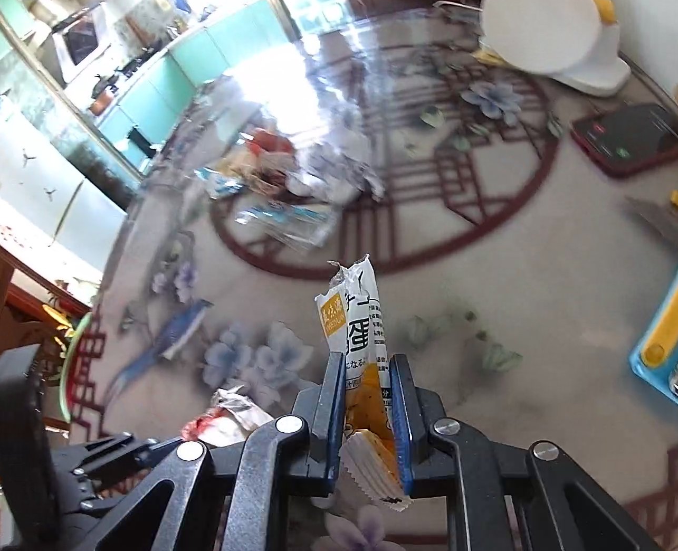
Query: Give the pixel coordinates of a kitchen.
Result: x=141, y=54
